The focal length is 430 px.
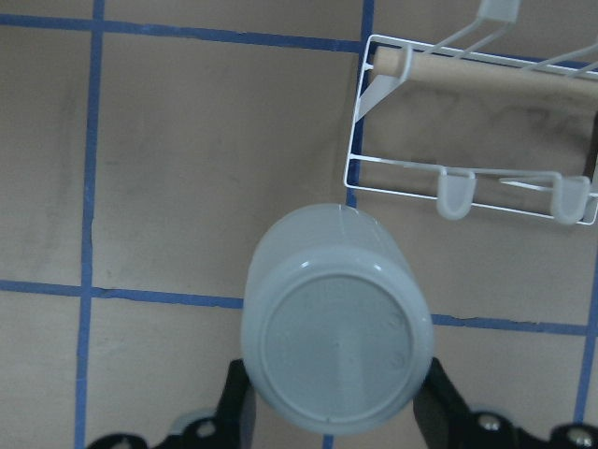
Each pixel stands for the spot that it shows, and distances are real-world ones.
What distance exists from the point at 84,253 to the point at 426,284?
12.42 inches

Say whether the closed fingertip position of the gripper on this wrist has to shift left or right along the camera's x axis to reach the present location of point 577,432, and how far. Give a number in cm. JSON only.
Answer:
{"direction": "right", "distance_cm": 5.3}

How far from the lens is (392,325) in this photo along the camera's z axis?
12.8cm

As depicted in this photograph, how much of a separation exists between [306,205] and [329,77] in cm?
11.5

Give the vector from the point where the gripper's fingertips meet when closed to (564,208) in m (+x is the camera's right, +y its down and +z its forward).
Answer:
(0.135, -0.067, 0.081)

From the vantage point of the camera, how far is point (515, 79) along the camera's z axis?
0.712 feet

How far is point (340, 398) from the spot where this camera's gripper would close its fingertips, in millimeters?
28

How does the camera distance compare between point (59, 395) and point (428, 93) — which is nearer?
point (428, 93)

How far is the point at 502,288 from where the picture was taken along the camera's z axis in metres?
0.401

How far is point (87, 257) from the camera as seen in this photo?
398 mm

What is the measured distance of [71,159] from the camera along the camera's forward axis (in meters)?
0.390

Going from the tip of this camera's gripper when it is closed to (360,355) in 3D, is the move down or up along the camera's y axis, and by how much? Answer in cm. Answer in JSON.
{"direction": "up", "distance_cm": 1.8}

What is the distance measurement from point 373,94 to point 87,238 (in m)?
0.281

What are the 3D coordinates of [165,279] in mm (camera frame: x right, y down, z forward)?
(-124, 50, 400)

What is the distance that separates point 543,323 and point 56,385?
18.16 inches

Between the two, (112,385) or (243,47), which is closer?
(243,47)

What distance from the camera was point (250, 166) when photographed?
391mm

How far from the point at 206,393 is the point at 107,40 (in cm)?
33.2

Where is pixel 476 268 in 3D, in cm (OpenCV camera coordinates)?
(16.1, 4.1, 40.0)

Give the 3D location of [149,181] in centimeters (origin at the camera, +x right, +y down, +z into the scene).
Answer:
(-13.7, -3.9, 39.2)

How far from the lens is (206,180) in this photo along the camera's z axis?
1.286 ft

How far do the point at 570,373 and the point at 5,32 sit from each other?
1.979 ft

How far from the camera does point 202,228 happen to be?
396 millimetres

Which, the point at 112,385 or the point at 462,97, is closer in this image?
the point at 462,97

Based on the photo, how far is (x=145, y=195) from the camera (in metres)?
0.393
